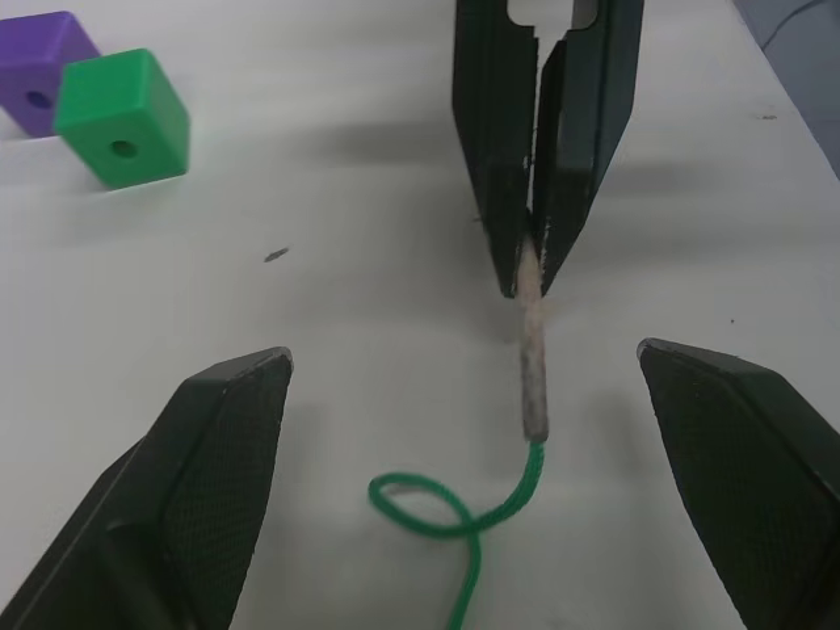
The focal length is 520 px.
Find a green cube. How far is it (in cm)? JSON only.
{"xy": [124, 116], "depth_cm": 15.1}
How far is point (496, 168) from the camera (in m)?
0.10
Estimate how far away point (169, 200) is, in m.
0.17
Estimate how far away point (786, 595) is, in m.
0.06
